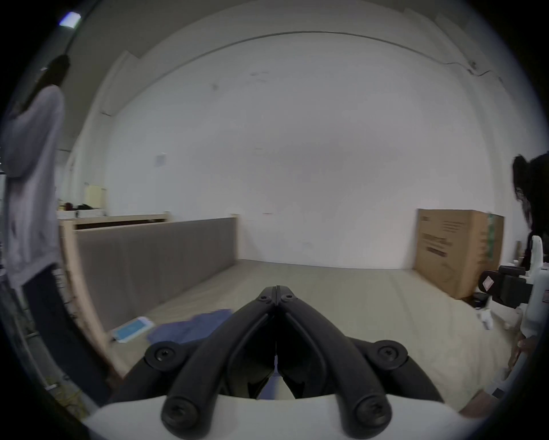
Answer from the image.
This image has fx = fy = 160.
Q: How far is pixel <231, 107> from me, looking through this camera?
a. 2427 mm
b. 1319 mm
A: b. 1319 mm
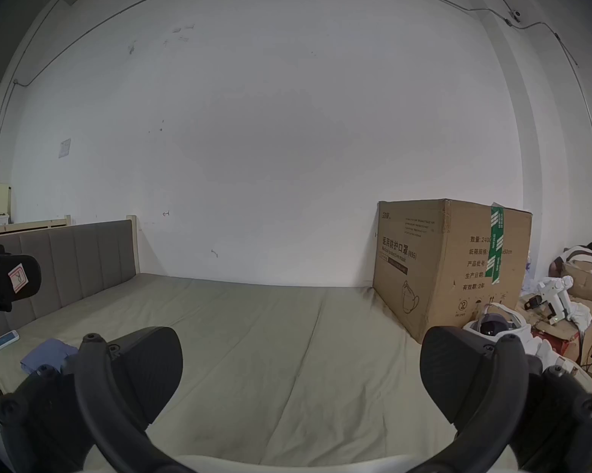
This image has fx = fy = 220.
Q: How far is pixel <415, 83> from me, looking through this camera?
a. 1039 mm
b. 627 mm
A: a. 1039 mm
